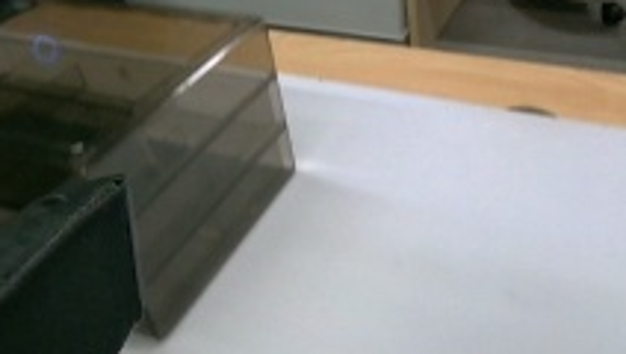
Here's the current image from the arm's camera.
Pixel [515, 175] lies at roughly 36 cm from the camera.
The direct distance between pixel [515, 175] and pixel [228, 325] works out to 18 cm.
The scene depth at pixel [550, 266] is 30 cm.
From the viewpoint of this photo, pixel [104, 193] is 9 cm away.
Between pixel [287, 72] and pixel [547, 222], the one that comes first in depth is pixel [547, 222].
Given pixel [39, 249] and pixel [228, 325], the farther one from the lens is pixel [228, 325].
The Euclidean distance from pixel [287, 72] to pixel [550, 266] measures 29 cm.
Measured point to point, pixel [104, 193] and pixel [547, 222] are 28 cm apart.
